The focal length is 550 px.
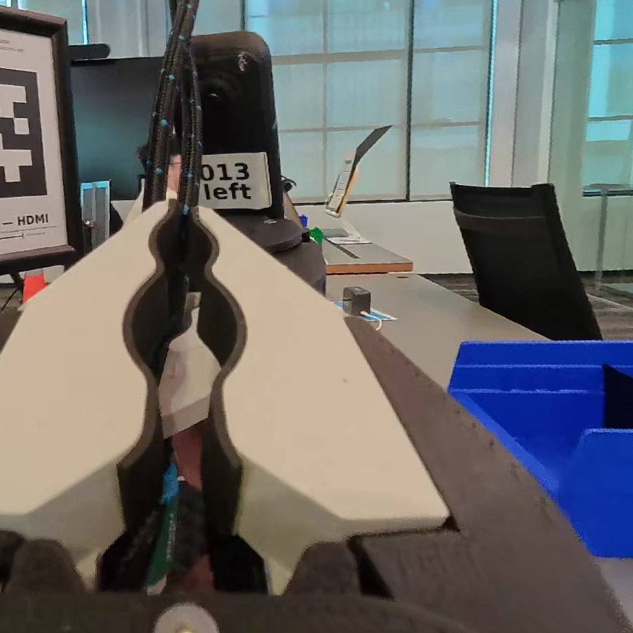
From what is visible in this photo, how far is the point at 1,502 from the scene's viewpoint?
60mm

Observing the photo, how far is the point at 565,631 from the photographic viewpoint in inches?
2.56

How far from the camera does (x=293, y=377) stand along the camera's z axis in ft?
0.280

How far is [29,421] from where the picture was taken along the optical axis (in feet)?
0.228

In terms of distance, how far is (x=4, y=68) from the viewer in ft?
1.807

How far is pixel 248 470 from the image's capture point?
7.1cm

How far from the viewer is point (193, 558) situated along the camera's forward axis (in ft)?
1.233

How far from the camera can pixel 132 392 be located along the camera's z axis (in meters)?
0.077
